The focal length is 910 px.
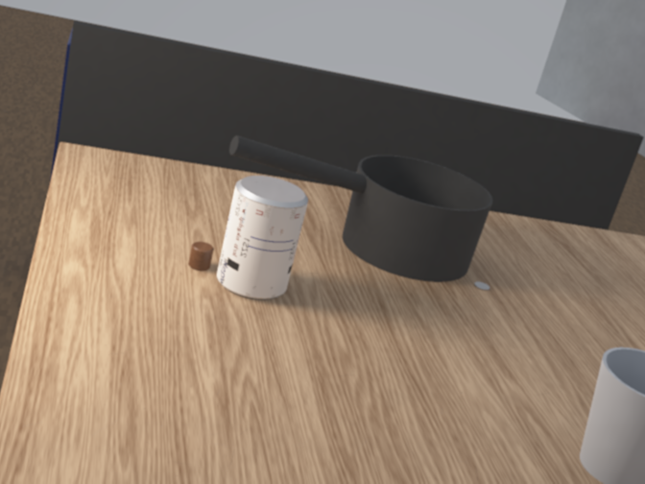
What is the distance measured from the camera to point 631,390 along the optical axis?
724 millimetres

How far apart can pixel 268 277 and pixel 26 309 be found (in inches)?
9.12

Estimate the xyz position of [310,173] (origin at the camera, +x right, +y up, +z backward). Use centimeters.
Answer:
(-1.4, 7.8, -102.9)

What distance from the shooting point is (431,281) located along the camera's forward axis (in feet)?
3.513

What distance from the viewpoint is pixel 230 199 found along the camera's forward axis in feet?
3.805

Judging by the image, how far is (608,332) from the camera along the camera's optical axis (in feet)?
3.464

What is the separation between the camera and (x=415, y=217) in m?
1.033

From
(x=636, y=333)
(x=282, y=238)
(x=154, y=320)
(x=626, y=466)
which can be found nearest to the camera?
(x=626, y=466)

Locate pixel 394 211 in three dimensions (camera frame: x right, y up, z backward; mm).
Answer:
(82, 35, -1040)

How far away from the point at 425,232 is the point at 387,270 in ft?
0.219

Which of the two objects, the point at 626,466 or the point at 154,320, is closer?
the point at 626,466

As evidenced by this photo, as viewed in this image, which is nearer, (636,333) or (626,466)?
(626,466)

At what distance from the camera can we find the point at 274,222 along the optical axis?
2.916 feet

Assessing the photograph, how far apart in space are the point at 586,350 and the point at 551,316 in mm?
75

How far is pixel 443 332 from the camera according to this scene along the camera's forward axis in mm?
958

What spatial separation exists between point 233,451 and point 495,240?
65.6 centimetres

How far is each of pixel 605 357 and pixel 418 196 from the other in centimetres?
47.2

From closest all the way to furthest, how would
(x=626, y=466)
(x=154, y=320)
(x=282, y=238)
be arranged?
(x=626, y=466) → (x=154, y=320) → (x=282, y=238)

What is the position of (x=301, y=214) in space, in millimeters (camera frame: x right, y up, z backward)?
(-21, 27, -907)

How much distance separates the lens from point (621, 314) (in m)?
1.116

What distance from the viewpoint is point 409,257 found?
1.054 m

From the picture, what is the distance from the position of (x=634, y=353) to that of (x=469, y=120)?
79.7 cm
